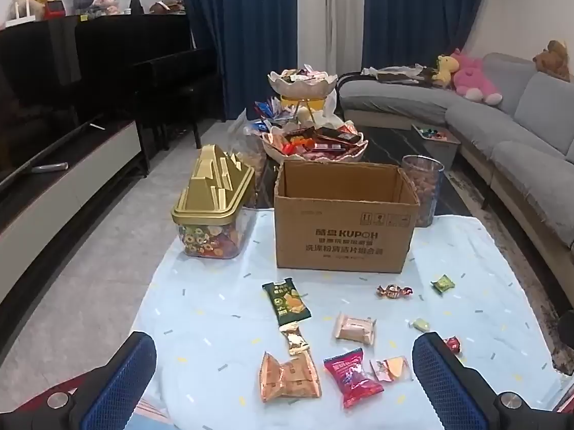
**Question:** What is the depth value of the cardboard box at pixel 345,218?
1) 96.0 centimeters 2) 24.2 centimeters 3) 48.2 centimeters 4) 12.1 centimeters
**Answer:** 3

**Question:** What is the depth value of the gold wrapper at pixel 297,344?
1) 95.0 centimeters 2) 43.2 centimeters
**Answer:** 2

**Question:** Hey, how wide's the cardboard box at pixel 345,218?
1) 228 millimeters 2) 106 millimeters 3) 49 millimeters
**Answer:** 1

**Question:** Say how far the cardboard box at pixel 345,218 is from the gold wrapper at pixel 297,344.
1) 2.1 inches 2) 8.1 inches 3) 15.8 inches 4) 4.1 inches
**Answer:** 2

